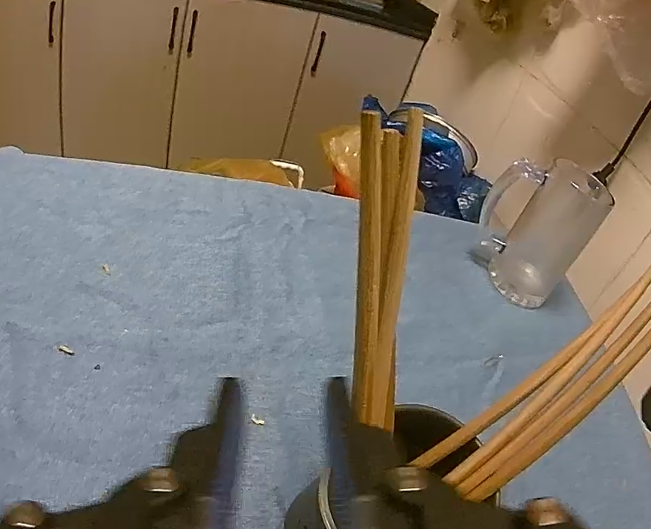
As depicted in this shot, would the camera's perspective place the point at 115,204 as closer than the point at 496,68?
Yes

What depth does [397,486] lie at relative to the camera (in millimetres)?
78

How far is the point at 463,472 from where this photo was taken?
0.611ft

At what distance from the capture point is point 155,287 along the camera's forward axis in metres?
0.334

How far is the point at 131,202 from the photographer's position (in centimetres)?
39.4

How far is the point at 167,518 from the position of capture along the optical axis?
69 millimetres

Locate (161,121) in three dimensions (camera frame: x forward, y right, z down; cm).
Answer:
(128.9, -49.7, -44.2)

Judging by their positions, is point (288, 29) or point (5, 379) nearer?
point (5, 379)

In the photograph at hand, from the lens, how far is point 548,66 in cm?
74.3

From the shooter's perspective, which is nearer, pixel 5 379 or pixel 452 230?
pixel 5 379

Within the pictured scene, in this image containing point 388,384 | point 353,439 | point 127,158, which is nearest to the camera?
point 353,439

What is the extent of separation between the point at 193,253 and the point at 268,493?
208mm

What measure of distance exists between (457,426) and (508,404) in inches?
1.15

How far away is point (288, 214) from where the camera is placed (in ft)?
1.478

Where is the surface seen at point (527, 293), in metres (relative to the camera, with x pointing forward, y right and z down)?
(0.462, 0.220, 0.031)

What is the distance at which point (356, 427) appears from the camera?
0.101 metres

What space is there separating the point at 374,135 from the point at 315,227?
1.058 feet

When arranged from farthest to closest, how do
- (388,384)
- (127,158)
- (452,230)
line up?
(127,158) → (452,230) → (388,384)

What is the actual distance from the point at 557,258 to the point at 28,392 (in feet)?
1.568

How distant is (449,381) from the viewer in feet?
1.178

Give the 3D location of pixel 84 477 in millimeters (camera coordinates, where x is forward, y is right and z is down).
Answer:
(215, -137, 123)

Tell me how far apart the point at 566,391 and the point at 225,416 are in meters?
0.146

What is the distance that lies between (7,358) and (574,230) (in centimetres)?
49.3
